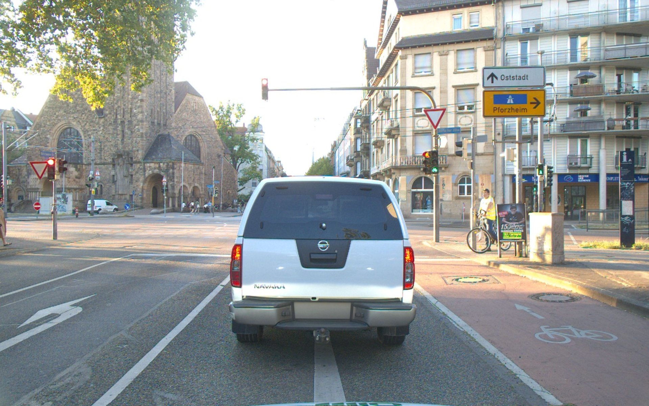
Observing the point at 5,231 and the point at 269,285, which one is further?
the point at 5,231

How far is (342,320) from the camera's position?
500 centimetres

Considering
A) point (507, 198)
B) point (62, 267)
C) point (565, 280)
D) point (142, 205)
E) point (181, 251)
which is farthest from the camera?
point (142, 205)

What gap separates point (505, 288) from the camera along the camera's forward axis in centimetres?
937

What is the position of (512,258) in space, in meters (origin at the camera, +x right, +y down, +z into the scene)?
(4.14, 1.27, 12.38)

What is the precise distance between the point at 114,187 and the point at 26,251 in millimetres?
63844

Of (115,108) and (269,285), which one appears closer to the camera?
(269,285)

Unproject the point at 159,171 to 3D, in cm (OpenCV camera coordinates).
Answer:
(-2345, -370, 7516)

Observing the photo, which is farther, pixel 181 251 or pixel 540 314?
pixel 181 251

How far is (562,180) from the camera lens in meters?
46.8

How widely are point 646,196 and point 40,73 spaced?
47.0 metres

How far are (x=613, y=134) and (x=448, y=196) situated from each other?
1447 centimetres

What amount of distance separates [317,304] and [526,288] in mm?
5384

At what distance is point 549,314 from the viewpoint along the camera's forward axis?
7.22 meters

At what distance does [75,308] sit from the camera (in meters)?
7.77

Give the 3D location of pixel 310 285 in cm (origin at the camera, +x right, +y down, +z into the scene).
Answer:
(-18, 75, 499)

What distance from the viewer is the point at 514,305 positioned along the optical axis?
7.87m

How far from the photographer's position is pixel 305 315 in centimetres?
494

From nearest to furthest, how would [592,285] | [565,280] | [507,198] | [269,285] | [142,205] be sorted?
[269,285] → [592,285] → [565,280] → [507,198] → [142,205]

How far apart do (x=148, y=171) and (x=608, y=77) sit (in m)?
57.4

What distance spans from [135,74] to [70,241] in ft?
22.7

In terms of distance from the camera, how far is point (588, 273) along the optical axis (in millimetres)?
9705

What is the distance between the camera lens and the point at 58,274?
1145 centimetres
